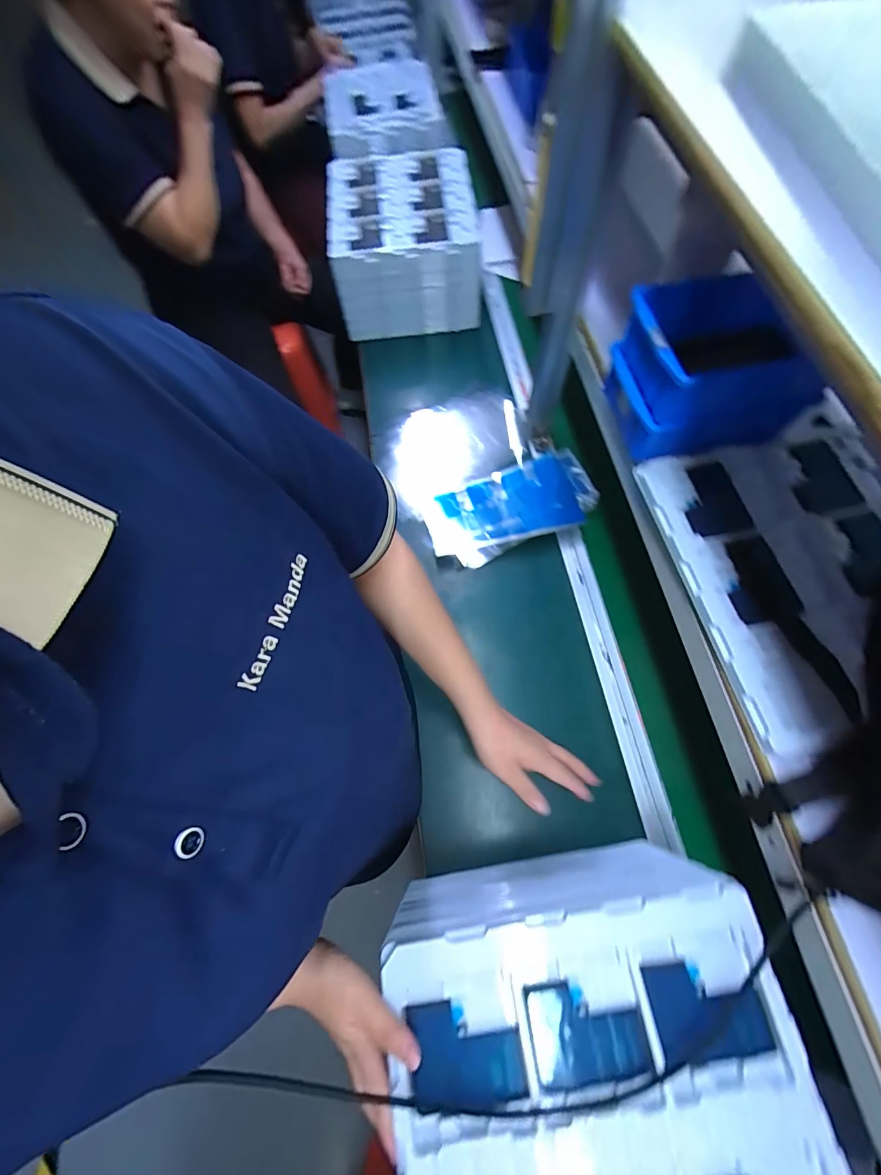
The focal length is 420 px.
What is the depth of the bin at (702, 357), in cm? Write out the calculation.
Opposite edges: (605, 386), (826, 386)
Real size ≈ 24.7 cm
Size in pixels = 826 - 605 = 221 px
Depth = focal length * real size / size in pixels = 420 * 24.7 / 221 = 46.9 cm
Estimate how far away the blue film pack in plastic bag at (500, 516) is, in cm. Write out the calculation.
Opposite edges: (432, 542), (588, 477)
Real size ≈ 29.0 cm
Size in pixels = sqrt((588 - 432)^2 + (542 - 477)^2) = 169 px
Depth = focal length * real size / size in pixels = 420 * 29.0 / 169 = 72.1 cm
